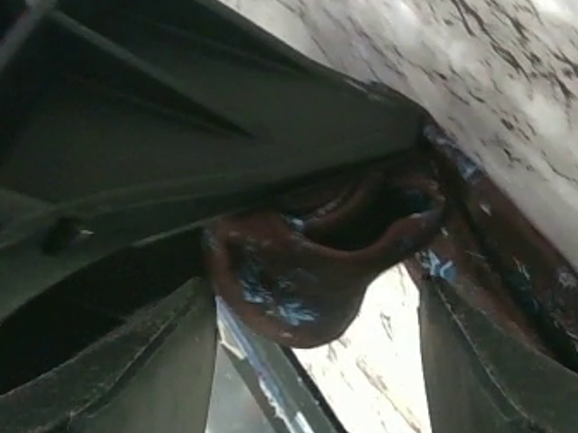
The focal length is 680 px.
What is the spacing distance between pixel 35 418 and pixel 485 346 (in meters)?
0.060

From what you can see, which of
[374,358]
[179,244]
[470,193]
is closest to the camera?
[470,193]

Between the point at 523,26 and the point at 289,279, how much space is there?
0.223 ft

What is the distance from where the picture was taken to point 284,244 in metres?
0.140

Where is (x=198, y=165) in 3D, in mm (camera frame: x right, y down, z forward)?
(-18, -10, 136)

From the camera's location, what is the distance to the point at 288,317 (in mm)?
151

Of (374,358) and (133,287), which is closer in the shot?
(133,287)

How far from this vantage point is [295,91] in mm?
149

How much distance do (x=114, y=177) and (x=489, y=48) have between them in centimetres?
7.6

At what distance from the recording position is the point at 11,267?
11.5cm

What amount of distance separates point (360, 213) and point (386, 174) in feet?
0.039

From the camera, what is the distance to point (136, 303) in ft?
0.537

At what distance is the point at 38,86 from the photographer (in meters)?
0.135

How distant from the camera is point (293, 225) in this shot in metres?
0.141

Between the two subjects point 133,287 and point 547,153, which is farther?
point 133,287

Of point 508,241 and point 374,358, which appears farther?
point 374,358

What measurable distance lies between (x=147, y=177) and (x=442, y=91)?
0.066m

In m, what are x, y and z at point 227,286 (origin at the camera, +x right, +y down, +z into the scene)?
(-0.014, 0.016, 0.157)

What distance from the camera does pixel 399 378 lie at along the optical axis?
244mm

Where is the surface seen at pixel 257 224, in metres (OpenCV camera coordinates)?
(-0.006, 0.002, 0.142)

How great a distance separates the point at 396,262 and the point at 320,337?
26mm

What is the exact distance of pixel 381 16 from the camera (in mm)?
153

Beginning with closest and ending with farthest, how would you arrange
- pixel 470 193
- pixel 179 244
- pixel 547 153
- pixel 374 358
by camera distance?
pixel 547 153 → pixel 470 193 → pixel 179 244 → pixel 374 358
